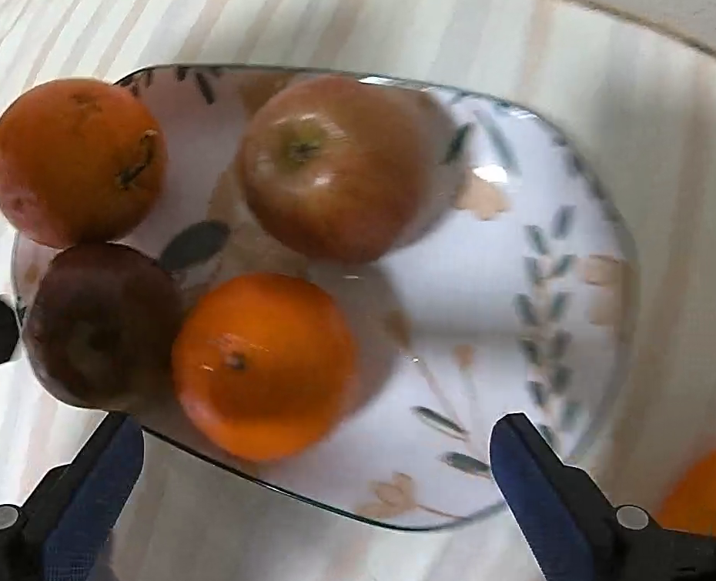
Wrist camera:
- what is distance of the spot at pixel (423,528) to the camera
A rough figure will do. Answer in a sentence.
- It's 14 centimeters away.
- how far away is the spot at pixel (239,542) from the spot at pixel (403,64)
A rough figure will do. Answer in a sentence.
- It's about 22 centimeters.
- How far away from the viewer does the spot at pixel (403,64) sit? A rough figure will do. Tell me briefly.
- Maybe 19 centimeters.
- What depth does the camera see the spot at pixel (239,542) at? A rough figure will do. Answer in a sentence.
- I'd say 18 centimeters.
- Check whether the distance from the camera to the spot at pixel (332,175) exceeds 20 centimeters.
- no
